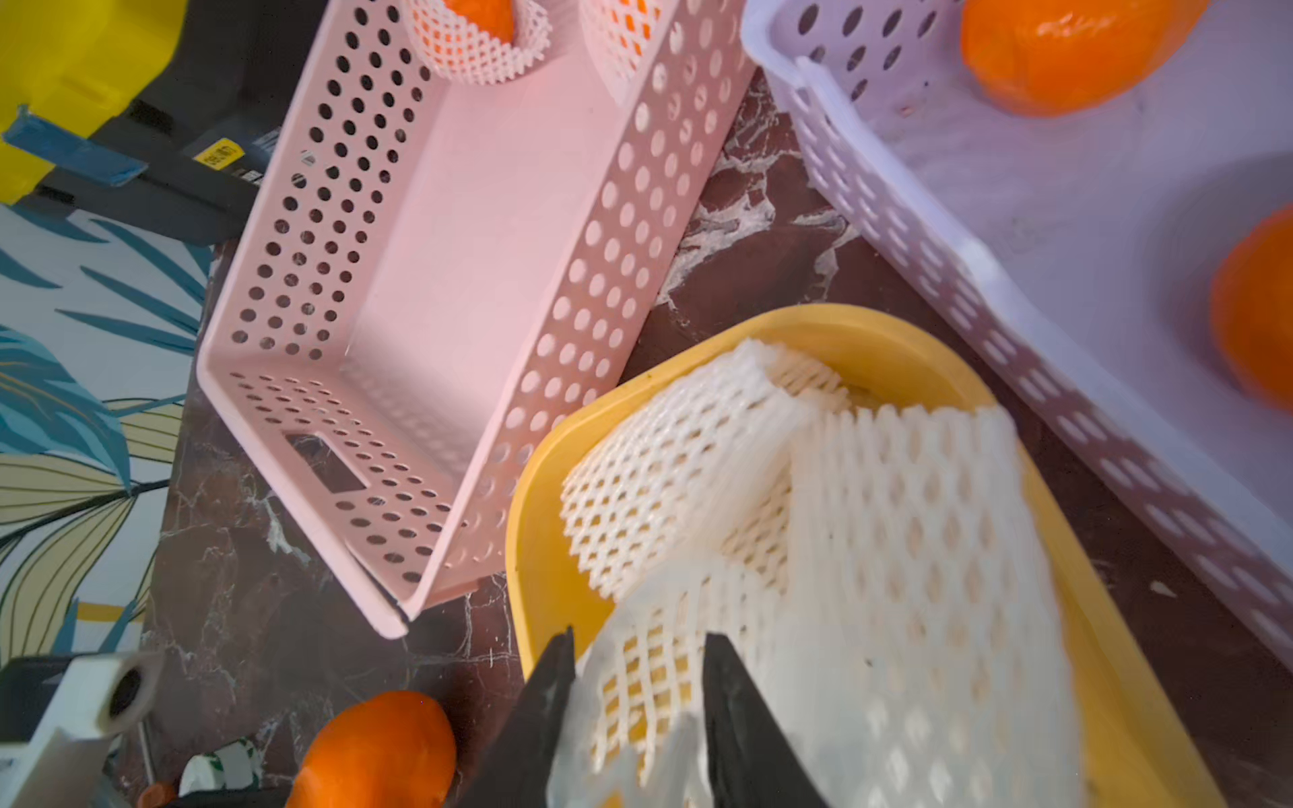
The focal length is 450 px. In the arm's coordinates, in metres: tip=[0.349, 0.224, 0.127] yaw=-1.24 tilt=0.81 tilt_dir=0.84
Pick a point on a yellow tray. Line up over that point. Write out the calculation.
Yellow tray: at (1142, 761)
Where the gripper would land: (759, 582)
Gap right in the image ≈ 0.092 m
Gap up in the image ≈ -0.019 m
Image right, in the arm's axes = (cos(yaw), sin(yaw)) = (cos(-1.24), sin(-1.24)) = (0.325, -0.946)
Image up, in the arm's axes = (-sin(yaw), cos(yaw)) = (0.946, 0.325)
Move = gap right × image right + gap up × image up = 0.092 × (0.325, -0.946) + (-0.019) × (0.946, 0.325) = (0.012, -0.093) m
New position = tip + move = (0.349, 0.224) + (0.012, -0.093) = (0.361, 0.131) m
Length of the move = √(0.012² + (-0.093)²) = 0.094 m
Lined up already (within 0.02 m)? 0.094 ≥ 0.02, so no
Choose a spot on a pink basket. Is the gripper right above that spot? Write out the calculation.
Pink basket: at (465, 228)
Where the gripper would land: (759, 582)
Gap right in the image ≈ -0.185 m
Gap up in the image ≈ 0.202 m
Image right, in the arm's axes = (cos(yaw), sin(yaw)) = (cos(-1.24), sin(-1.24)) = (0.325, -0.946)
Image up, in the arm's axes = (-sin(yaw), cos(yaw)) = (0.946, 0.325)
Move = gap right × image right + gap up × image up = -0.185 × (0.325, -0.946) + 0.202 × (0.946, 0.325) = (0.131, 0.241) m
New position = tip + move = (0.349, 0.224) + (0.131, 0.241) = (0.480, 0.465) m
Length of the move = √(0.131² + 0.241²) = 0.274 m
Lined up (within 0.02 m)? 0.274 ≥ 0.02, so no
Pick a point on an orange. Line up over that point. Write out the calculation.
Orange: at (384, 753)
Where the gripper would land: (759, 582)
Gap right in the image ≈ -0.171 m
Gap up in the image ≈ -0.078 m
Image right, in the arm's axes = (cos(yaw), sin(yaw)) = (cos(-1.24), sin(-1.24)) = (0.325, -0.946)
Image up, in the arm's axes = (-sin(yaw), cos(yaw)) = (0.946, 0.325)
Move = gap right × image right + gap up × image up = -0.171 × (0.325, -0.946) + (-0.078) × (0.946, 0.325) = (-0.129, 0.136) m
New position = tip + move = (0.349, 0.224) + (-0.129, 0.136) = (0.220, 0.360) m
Length of the move = √((-0.129)² + 0.136²) = 0.187 m
Lined up already (within 0.02 m)? 0.187 ≥ 0.02, so no
